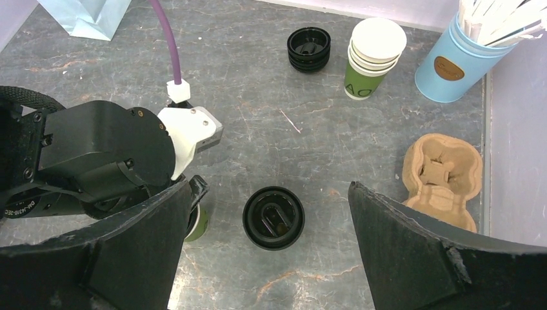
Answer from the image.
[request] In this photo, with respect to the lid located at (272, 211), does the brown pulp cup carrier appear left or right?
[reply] right
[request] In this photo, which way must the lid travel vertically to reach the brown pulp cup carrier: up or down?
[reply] up
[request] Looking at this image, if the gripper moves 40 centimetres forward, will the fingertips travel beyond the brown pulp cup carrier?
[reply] yes
